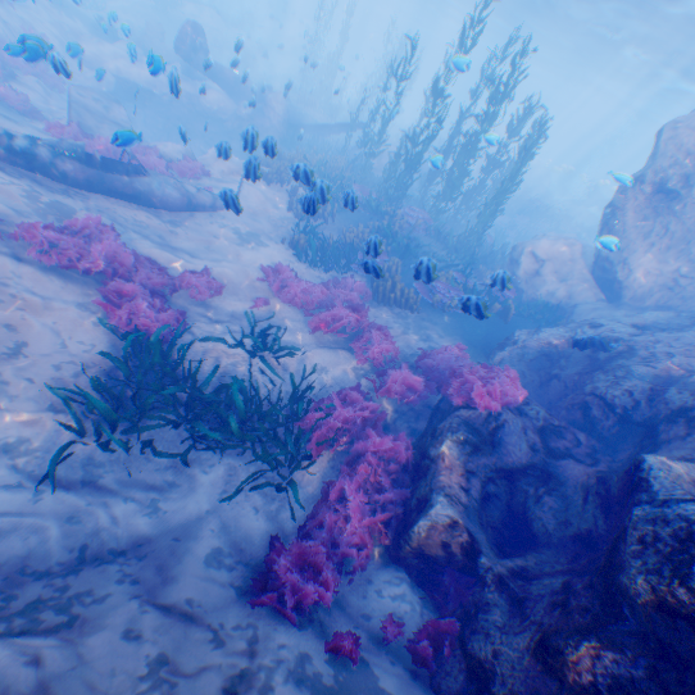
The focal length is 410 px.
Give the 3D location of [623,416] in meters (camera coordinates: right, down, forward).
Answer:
(4.87, 1.22, 7.45)

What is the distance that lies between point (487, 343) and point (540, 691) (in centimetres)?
865

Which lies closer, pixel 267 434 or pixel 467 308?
pixel 267 434

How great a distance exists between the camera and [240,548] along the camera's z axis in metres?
5.55

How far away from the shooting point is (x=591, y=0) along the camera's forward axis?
24993 millimetres

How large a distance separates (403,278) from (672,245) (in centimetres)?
849

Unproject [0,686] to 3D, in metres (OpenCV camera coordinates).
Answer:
(-2.49, 2.43, 2.80)

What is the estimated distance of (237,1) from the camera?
5330cm

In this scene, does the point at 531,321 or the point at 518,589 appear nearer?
the point at 518,589

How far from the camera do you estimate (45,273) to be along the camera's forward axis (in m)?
7.53

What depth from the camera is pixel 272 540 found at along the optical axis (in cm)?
569

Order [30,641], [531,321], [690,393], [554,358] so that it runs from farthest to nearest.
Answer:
[531,321]
[554,358]
[690,393]
[30,641]

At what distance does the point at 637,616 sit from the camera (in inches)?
146

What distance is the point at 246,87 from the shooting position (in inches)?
930

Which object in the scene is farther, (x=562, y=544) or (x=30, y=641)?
(x=562, y=544)

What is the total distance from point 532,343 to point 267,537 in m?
8.29

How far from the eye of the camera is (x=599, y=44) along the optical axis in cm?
3288

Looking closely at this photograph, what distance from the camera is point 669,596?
3.44 meters

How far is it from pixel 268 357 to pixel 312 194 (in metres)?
3.50

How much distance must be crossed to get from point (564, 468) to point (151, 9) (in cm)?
4242

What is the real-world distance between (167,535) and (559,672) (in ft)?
15.1

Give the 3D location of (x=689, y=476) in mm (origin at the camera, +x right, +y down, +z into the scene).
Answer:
(3898, 1479, 4842)

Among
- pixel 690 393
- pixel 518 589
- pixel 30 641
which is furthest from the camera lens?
pixel 690 393
